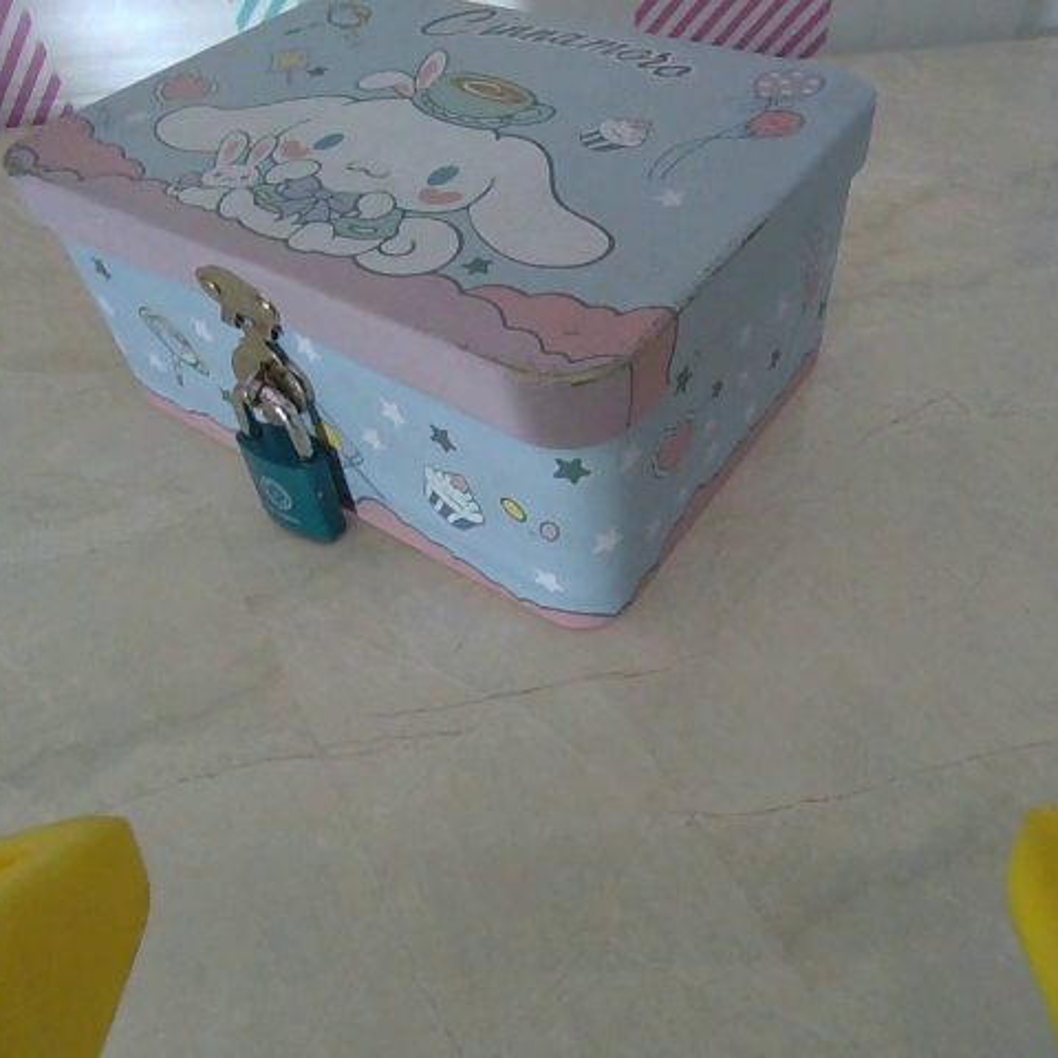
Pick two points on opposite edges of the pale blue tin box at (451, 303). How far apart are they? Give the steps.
Physical size ≈ 19.2 cm
Edges: (57, 236), (809, 364)
Apparent size = √((809 - 57)² + (364 - 236)²) = 763 px
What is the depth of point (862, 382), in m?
0.25
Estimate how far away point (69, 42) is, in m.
0.38
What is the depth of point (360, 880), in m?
0.16
